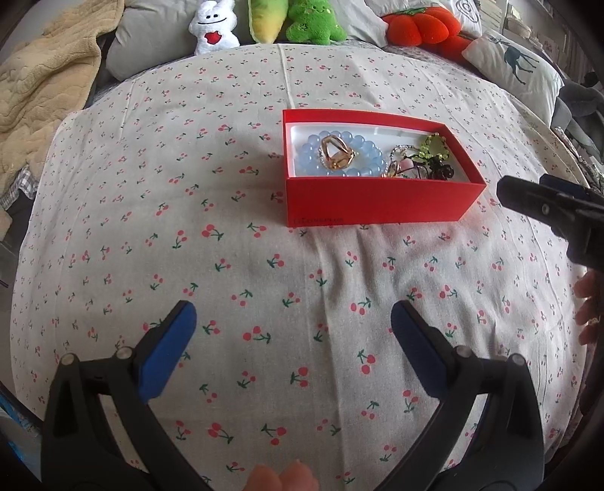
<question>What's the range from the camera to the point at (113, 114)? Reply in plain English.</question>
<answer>0.293 meters from the camera.</answer>
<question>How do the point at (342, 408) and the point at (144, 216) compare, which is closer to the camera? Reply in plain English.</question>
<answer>Pretty sure it's the point at (342, 408).</answer>
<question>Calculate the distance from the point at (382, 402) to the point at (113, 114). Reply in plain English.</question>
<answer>Around 0.549 meters.</answer>
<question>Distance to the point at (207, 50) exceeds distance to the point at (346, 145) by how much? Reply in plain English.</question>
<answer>0.219 meters, approximately.</answer>
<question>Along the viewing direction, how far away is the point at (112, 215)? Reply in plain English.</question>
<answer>Somewhere near 0.193 meters.</answer>
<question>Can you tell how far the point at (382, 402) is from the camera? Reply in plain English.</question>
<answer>Somewhere near 0.114 meters.</answer>
